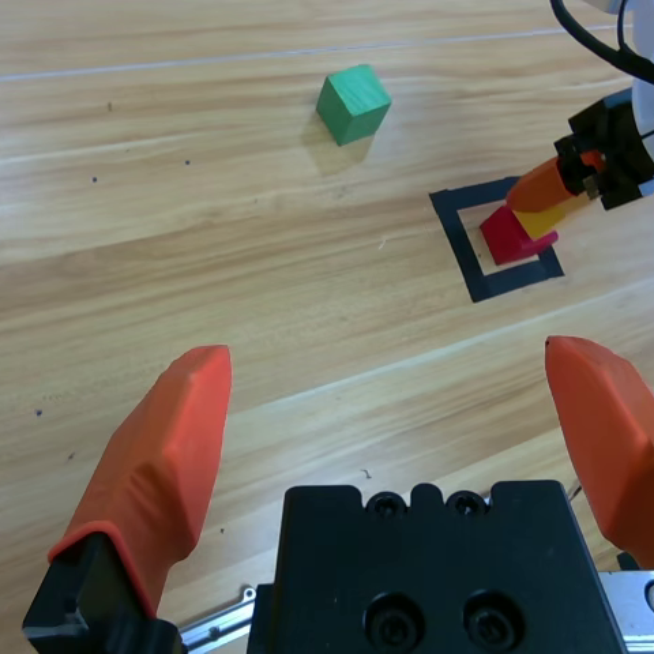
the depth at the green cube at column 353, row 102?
Approximately 41.6 centimeters
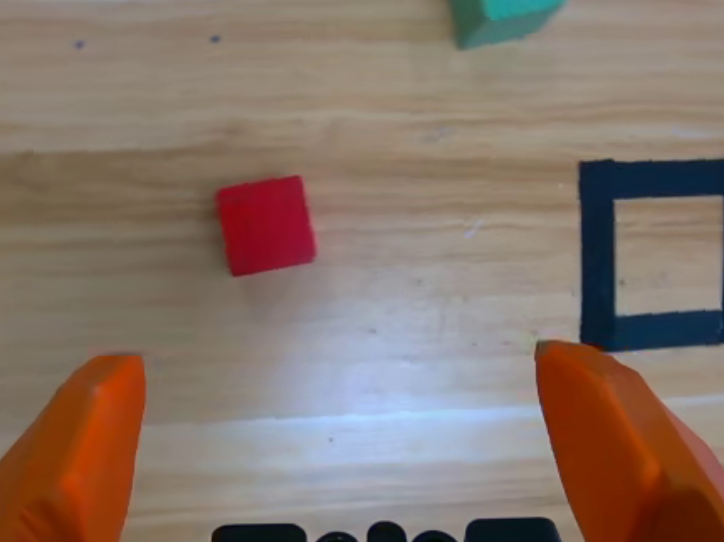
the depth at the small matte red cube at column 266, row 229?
Approximately 30.5 centimeters
